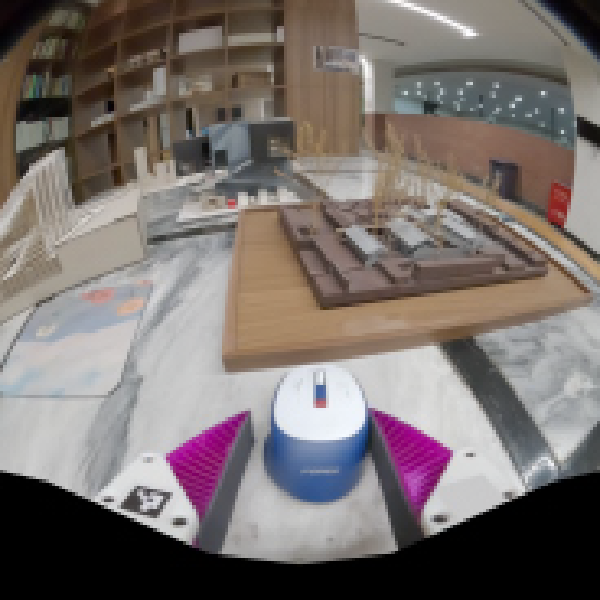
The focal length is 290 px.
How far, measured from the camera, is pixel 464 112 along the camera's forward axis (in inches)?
162.65

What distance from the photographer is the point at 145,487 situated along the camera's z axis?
74 millimetres

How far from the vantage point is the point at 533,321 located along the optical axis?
281mm

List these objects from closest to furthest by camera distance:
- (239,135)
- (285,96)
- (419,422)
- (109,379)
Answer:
(419,422)
(109,379)
(239,135)
(285,96)

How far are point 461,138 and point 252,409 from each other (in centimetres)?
595.9

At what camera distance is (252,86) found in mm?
2288

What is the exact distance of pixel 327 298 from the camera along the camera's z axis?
0.291 m

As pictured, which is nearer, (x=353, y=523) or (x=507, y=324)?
(x=353, y=523)

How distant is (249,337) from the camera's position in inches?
10.50

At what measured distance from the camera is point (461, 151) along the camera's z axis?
13.989ft

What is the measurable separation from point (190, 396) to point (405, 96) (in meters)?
7.615

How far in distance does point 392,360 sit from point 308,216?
11.74 inches

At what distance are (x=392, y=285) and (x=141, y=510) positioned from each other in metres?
0.296

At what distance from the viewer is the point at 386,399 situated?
0.214 m

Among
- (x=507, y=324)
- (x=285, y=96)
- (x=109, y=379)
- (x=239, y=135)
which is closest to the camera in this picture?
(x=109, y=379)

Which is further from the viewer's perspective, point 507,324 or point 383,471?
point 507,324

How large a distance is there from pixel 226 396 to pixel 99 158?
3400mm

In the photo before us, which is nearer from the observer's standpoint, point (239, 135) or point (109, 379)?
point (109, 379)

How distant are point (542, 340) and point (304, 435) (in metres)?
0.322

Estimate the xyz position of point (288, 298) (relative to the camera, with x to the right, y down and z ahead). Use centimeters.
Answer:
(-1.3, -0.2, 32.0)

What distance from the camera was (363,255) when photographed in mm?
340

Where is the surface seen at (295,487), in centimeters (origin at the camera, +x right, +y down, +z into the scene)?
(-0.3, 10.7, 13.7)

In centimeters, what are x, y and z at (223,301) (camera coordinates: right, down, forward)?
(-9.2, 0.2, 33.4)
